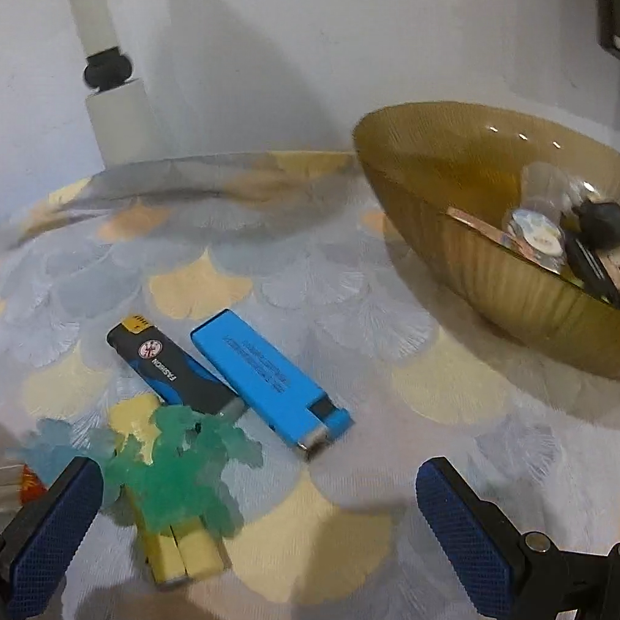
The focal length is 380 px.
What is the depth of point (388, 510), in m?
0.117
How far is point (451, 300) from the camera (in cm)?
17.8
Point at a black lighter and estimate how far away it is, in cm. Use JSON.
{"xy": [172, 369], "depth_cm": 16.3}
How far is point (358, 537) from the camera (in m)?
0.113
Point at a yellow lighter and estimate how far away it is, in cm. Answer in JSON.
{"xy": [185, 552], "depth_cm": 10.8}
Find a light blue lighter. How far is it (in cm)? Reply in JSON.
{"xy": [267, 387], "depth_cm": 14.7}
